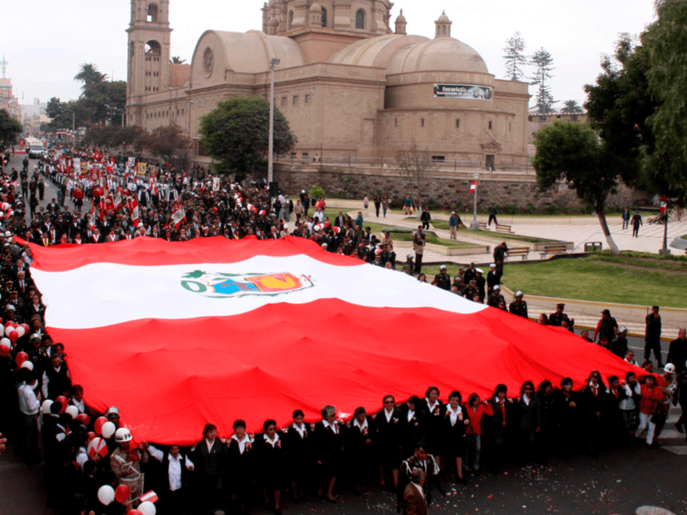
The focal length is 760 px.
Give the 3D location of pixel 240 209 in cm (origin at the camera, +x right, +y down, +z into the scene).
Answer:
(-418, -194, 3074)

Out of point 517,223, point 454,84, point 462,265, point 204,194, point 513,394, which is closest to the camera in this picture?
point 513,394

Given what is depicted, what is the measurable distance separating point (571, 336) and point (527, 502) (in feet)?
17.2

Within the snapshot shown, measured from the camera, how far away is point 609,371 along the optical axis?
13.2 m

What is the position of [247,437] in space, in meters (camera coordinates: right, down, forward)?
(-1.26, 2.36, 9.95)

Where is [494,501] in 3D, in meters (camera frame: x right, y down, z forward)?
(2.04, 3.29, 10.17)

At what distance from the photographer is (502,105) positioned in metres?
64.9

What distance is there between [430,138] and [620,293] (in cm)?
3604

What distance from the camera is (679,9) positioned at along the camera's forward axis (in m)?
22.1

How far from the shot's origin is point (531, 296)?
23.1 meters

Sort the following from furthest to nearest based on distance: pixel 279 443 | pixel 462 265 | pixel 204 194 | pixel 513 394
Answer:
1. pixel 204 194
2. pixel 462 265
3. pixel 513 394
4. pixel 279 443

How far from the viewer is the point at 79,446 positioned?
29.8 feet

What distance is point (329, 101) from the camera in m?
61.3

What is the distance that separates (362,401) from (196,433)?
2.61 m

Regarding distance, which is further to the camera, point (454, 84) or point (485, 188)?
point (454, 84)

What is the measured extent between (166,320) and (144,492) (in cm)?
552

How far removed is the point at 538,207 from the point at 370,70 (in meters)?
19.8

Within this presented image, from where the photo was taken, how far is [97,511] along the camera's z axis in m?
8.09

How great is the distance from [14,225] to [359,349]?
1494 cm

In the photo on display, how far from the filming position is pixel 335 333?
1415 cm

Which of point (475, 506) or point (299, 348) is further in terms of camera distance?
point (299, 348)

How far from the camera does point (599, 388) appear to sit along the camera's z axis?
11981 millimetres

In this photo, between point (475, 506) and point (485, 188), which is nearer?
point (475, 506)
